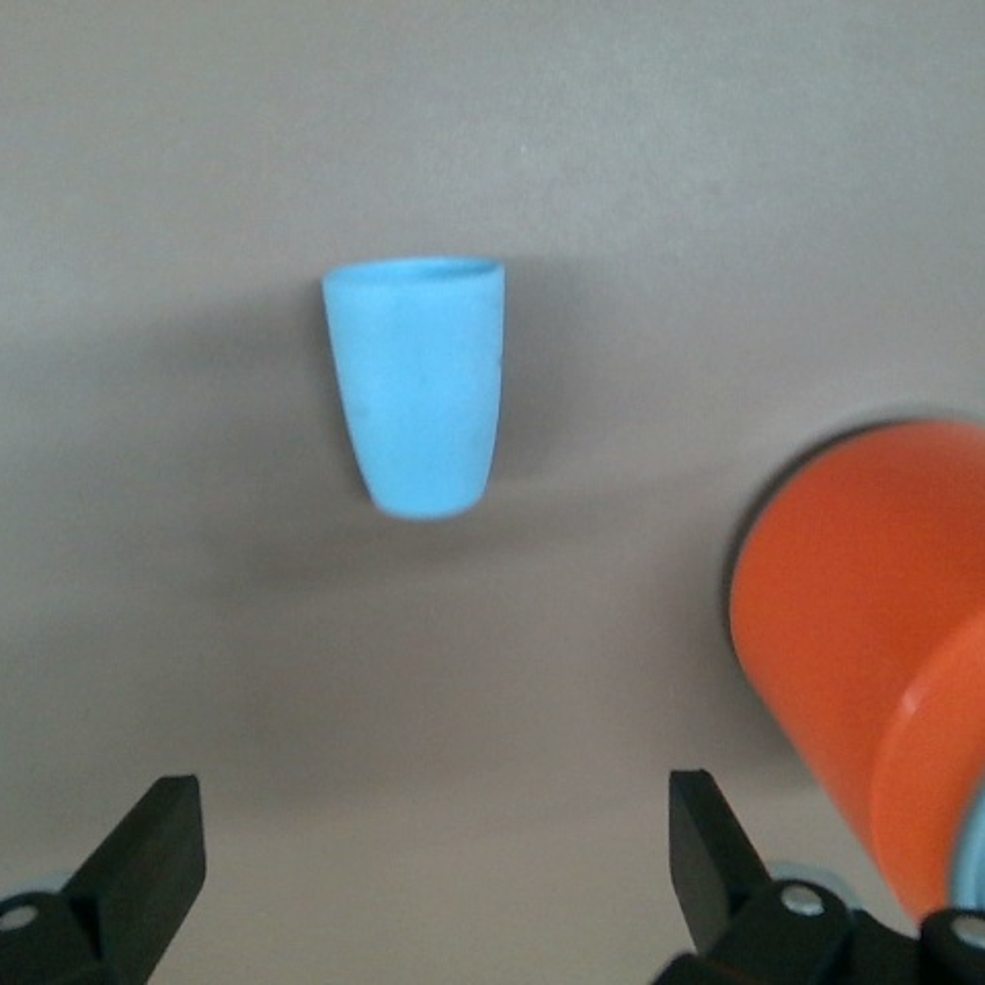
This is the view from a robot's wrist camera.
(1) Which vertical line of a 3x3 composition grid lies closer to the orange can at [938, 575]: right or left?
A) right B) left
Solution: A
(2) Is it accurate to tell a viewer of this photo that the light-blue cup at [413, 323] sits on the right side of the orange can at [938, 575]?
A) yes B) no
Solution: B
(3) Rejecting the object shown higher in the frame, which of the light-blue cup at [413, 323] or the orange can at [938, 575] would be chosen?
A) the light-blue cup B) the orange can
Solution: B
